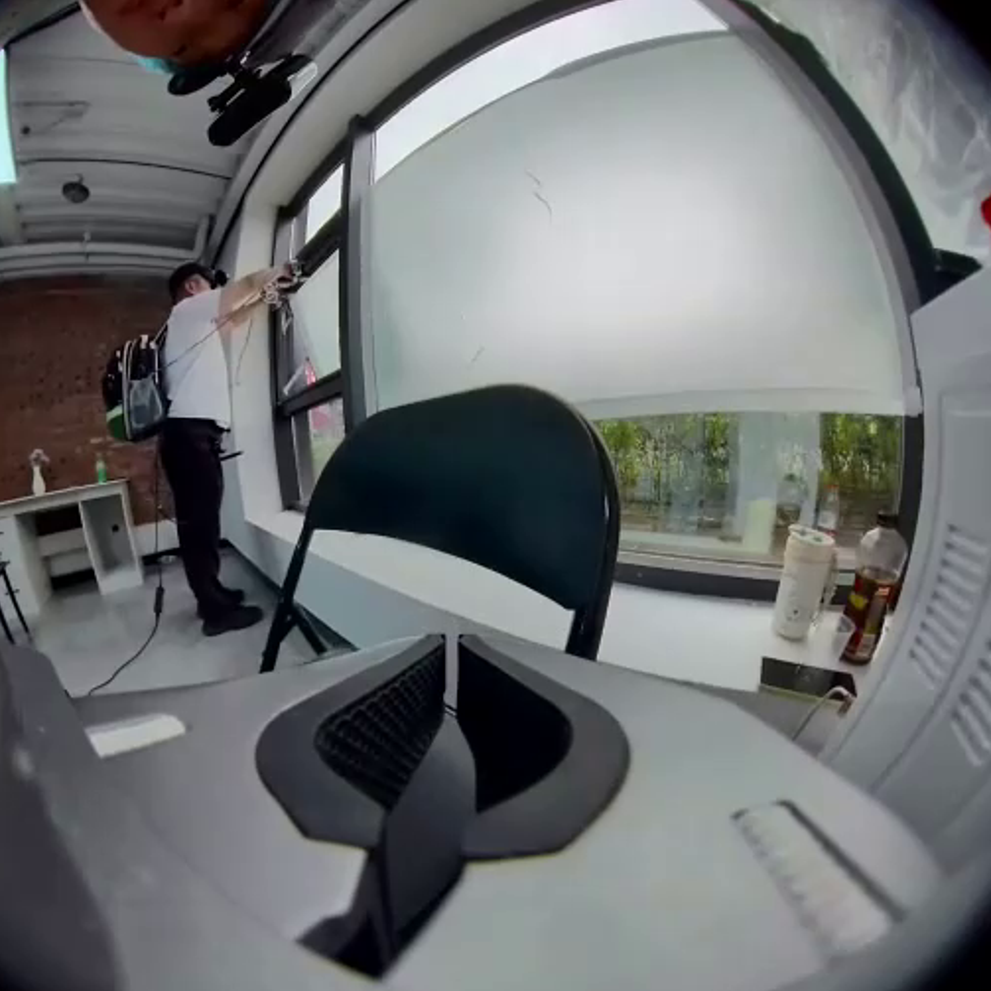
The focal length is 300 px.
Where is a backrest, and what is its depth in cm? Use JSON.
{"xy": [497, 477], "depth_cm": 25.3}
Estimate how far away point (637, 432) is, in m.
0.638
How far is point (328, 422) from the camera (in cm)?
150.8
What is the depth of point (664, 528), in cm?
63.9
